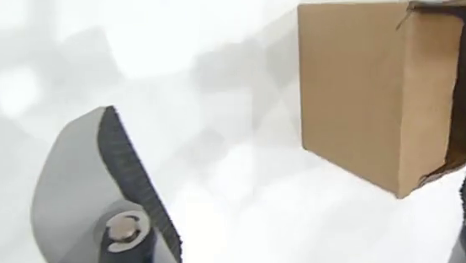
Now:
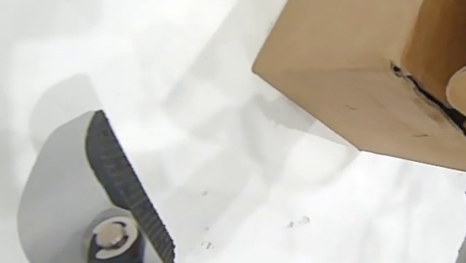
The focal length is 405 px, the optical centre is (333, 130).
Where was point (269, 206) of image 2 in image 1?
out of view
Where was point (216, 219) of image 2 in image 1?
out of view
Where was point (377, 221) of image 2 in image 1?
[316, 249]
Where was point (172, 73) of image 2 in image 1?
hidden
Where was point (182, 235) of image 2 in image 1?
out of view
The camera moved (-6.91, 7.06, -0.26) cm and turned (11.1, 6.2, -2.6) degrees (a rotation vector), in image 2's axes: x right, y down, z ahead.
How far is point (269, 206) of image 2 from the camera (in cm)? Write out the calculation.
In image 1: out of view, so can't triangulate
Estimated depth ≈ 18.9 cm
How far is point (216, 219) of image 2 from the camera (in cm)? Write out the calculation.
In image 1: out of view, so can't triangulate
Estimated depth ≈ 17.1 cm
